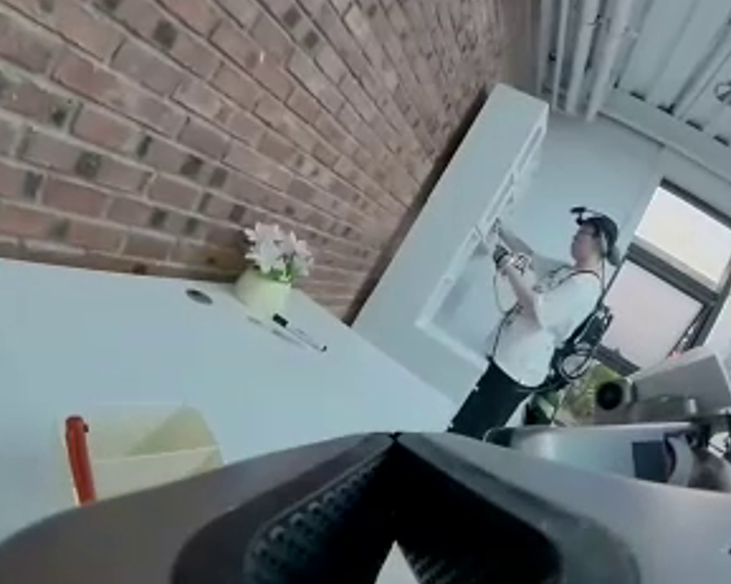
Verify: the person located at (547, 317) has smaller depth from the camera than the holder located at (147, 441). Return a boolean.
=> False
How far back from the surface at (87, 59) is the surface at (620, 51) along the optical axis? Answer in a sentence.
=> The gap is 150 cm.
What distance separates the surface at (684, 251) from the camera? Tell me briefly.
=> About 239 cm.
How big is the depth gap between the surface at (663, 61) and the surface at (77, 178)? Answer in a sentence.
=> The surface at (663, 61) sits 124 cm further back.
